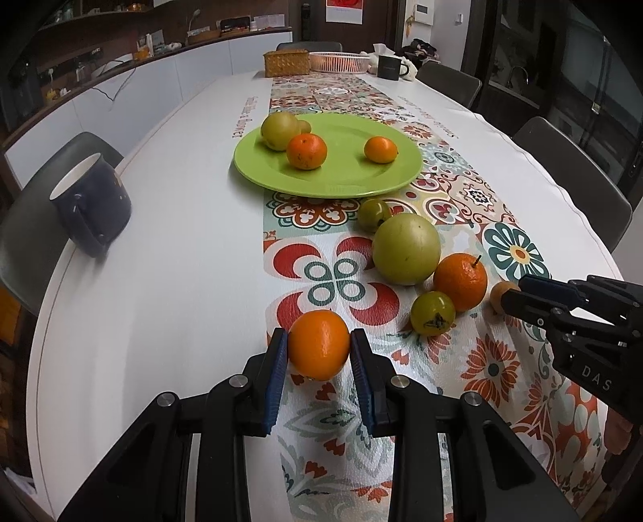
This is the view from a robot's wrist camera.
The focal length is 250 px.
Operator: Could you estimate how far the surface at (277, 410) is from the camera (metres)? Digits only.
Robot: 0.077
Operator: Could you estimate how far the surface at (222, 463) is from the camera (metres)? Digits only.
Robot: 0.041
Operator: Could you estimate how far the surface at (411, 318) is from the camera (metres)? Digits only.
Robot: 0.143
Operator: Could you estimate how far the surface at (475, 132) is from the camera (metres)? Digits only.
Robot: 0.390
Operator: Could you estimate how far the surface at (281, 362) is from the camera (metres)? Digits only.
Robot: 0.094
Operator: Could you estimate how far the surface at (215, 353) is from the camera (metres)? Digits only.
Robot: 0.140
